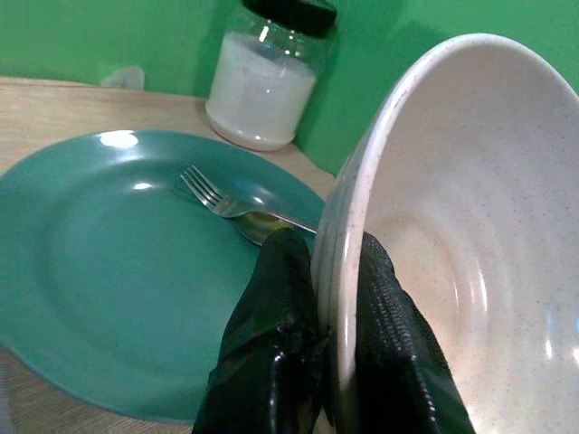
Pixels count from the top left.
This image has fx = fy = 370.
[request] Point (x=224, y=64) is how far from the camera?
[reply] Its depth is about 362mm.
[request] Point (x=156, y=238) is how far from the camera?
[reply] Its depth is about 236mm.
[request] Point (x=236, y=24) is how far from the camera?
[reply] Its depth is about 347mm.
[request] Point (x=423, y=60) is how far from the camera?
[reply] Its depth is about 75mm.
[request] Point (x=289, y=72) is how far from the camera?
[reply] Its depth is about 351mm.
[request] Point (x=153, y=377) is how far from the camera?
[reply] Its depth is about 159mm.
